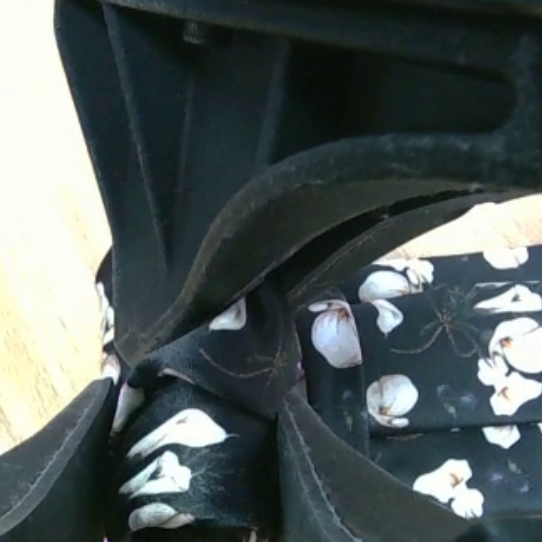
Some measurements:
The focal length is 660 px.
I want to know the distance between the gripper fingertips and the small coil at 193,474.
3.8cm
